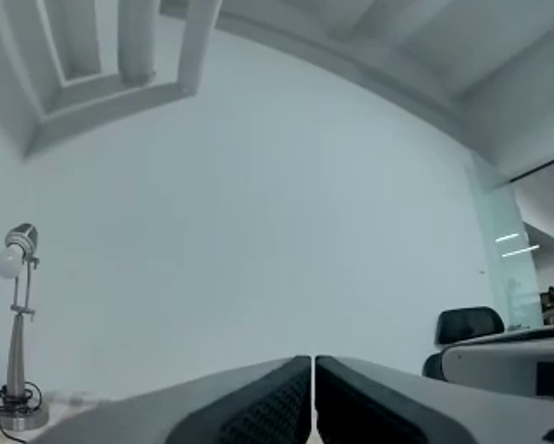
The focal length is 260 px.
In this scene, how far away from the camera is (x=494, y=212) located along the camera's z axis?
174.3cm

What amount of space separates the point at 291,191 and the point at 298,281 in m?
0.364

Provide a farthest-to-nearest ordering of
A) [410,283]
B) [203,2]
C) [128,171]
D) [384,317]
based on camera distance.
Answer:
1. [410,283]
2. [384,317]
3. [128,171]
4. [203,2]

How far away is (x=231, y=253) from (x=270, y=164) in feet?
1.357

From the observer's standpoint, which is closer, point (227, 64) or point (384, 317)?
point (384, 317)

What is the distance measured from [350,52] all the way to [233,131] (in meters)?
1.595

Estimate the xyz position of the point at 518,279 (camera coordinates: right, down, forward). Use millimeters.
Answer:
(1960, 468, 1557)

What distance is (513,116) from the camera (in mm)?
2070

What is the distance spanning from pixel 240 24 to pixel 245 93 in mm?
853

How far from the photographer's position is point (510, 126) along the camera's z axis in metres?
2.111

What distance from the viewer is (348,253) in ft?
3.456

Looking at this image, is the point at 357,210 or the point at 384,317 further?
the point at 357,210

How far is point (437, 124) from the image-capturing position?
216.9cm

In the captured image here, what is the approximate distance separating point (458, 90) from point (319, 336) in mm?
3337

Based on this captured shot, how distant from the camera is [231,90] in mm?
1125

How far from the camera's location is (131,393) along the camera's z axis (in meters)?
0.622

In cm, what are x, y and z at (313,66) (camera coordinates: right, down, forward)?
(20.5, -95.0, 143.2)

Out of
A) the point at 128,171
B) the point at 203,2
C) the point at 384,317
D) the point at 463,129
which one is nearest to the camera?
the point at 203,2

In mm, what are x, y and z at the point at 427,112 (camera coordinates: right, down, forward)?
(1438, -1087, 2163)

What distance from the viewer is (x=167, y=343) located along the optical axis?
2.327ft

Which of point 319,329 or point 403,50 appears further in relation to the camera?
point 403,50

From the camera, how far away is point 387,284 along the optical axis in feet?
3.532

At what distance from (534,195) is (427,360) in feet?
11.848
